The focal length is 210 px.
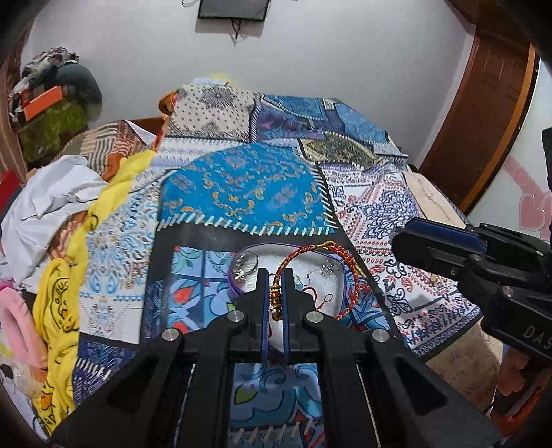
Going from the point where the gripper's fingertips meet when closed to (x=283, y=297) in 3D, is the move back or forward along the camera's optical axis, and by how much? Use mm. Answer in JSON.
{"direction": "back", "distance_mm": 34}

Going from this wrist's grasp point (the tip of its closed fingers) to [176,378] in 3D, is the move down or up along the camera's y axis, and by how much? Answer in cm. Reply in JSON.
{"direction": "down", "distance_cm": 1.7}

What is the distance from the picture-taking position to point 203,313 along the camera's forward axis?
0.160 meters

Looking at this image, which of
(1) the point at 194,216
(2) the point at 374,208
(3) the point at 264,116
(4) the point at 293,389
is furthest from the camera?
(3) the point at 264,116

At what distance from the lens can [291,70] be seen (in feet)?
3.807

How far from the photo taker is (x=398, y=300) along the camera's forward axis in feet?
0.536

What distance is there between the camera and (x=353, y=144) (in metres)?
0.515

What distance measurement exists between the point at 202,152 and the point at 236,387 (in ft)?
1.517

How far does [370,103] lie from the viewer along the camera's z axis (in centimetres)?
140.9

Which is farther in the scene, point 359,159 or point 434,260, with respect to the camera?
point 359,159

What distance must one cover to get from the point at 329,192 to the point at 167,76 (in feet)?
4.557

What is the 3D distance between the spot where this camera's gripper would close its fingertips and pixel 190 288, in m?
0.090

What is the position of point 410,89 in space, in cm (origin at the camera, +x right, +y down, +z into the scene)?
(116.3, -116.2, 129.9)

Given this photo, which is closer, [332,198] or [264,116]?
[332,198]

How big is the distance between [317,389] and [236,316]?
0.113 meters

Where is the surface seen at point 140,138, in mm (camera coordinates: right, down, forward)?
(-573, -352, 706)

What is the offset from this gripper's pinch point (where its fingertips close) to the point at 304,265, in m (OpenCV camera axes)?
(0.026, 0.004, 0.060)

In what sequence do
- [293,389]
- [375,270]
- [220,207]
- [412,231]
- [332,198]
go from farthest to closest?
[332,198]
[220,207]
[375,270]
[293,389]
[412,231]

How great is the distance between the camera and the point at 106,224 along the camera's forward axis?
0.658ft

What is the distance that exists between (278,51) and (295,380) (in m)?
1.531

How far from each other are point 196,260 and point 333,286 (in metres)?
0.128

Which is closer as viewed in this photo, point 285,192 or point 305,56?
point 285,192

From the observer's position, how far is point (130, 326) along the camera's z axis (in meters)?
0.149

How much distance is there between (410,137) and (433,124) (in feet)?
1.170

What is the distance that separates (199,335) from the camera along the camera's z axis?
69 millimetres

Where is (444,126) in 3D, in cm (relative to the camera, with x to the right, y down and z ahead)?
(169.2, -97.3, 147.6)

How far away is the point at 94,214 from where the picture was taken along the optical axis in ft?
0.870
